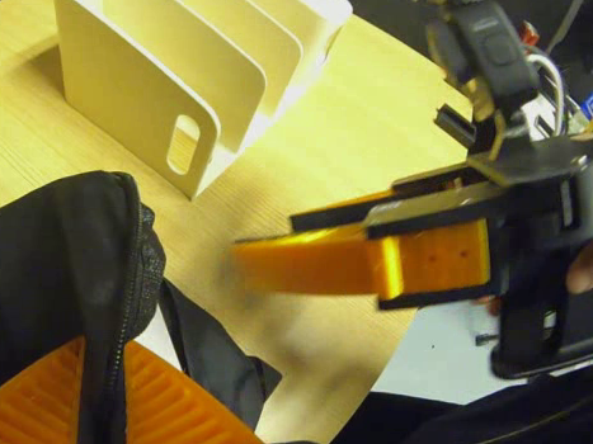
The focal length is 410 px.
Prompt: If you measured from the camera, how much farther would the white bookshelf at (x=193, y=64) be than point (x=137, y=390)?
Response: roughly 27.0 centimetres

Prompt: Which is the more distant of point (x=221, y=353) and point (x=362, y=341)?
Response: point (x=362, y=341)

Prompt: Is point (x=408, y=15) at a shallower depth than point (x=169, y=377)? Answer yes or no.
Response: no

